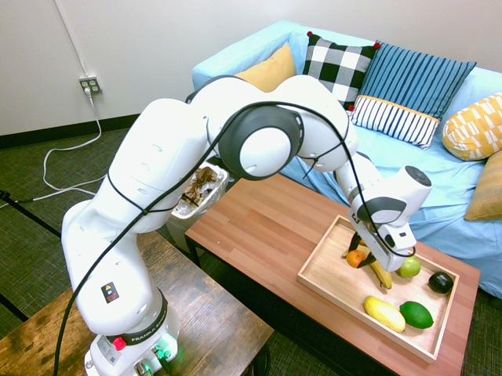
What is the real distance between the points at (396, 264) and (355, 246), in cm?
15.1
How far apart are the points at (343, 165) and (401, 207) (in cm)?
24.8
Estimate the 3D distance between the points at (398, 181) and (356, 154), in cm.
22.5
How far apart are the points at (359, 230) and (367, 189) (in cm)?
23.0
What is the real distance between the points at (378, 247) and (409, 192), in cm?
20.3
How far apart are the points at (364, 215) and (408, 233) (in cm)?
16.4
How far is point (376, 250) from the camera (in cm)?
84.8
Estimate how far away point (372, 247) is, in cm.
85.8
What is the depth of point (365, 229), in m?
0.876
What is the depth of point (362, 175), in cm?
73.7
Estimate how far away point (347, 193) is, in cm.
75.5
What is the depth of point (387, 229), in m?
0.780
